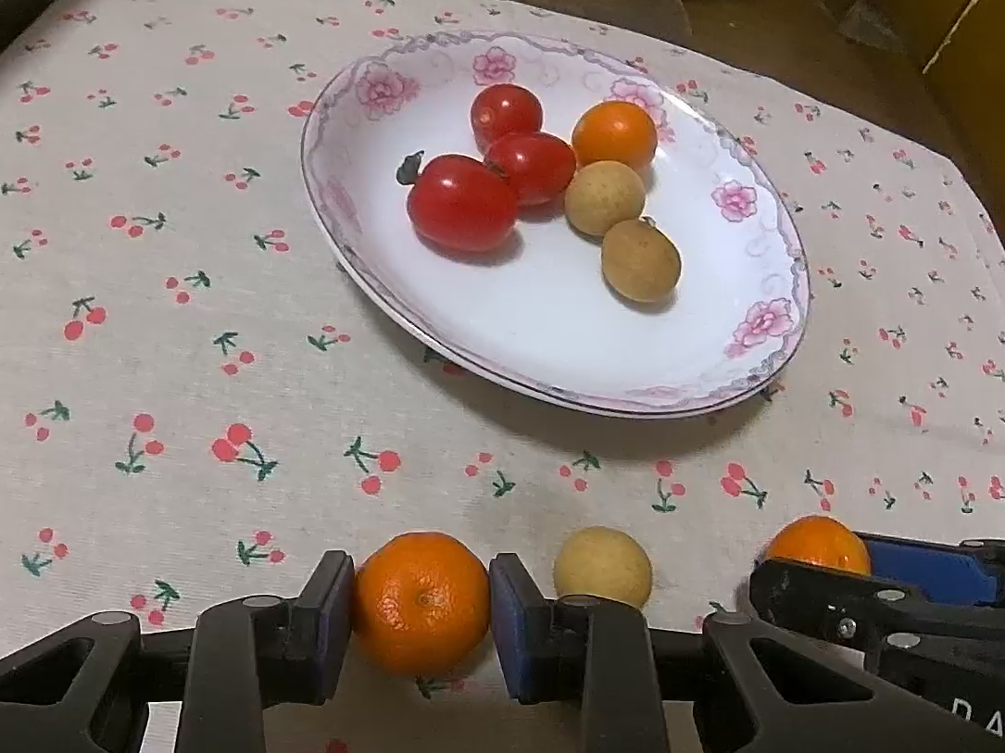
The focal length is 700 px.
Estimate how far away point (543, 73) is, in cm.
27.0
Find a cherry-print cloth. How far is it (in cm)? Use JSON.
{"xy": [58, 343], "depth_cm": 19.1}
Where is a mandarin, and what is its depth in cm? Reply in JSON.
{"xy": [421, 613], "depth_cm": 14.3}
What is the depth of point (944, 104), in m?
0.784
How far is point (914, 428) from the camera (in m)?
0.243
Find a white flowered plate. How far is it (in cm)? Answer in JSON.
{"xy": [521, 333], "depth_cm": 21.8}
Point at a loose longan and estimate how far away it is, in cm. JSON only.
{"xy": [602, 570], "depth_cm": 17.2}
